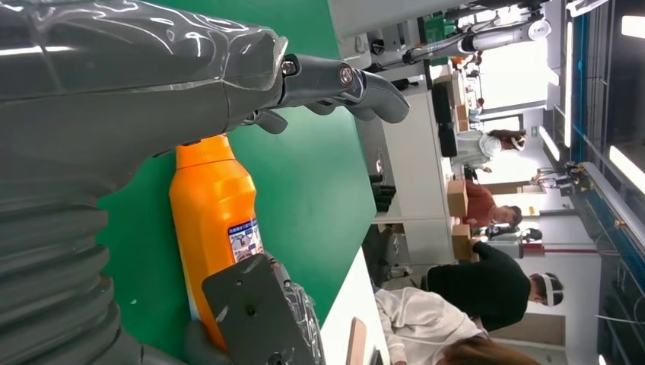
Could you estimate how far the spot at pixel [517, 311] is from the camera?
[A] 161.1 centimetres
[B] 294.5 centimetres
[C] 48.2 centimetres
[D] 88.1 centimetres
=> [A] 161.1 centimetres
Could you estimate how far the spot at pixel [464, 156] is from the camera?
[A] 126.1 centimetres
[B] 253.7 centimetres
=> [B] 253.7 centimetres
